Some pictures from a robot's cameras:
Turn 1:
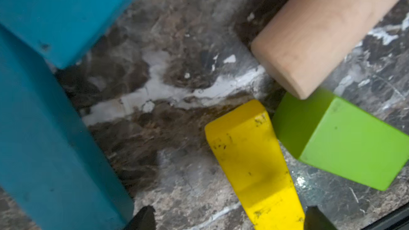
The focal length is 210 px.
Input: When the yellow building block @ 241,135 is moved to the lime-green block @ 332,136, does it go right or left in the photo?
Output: Right.
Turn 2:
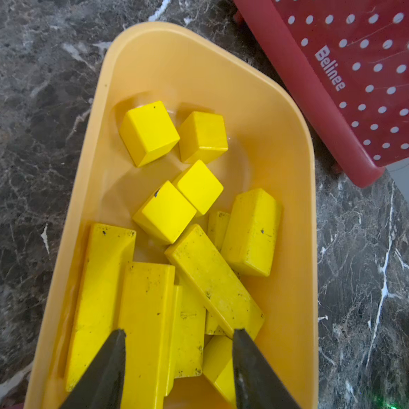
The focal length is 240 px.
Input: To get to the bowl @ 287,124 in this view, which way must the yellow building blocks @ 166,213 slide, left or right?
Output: Right.
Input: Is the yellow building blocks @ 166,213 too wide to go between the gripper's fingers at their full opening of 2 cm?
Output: Yes.
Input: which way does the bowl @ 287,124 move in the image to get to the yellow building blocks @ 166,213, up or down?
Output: Down.
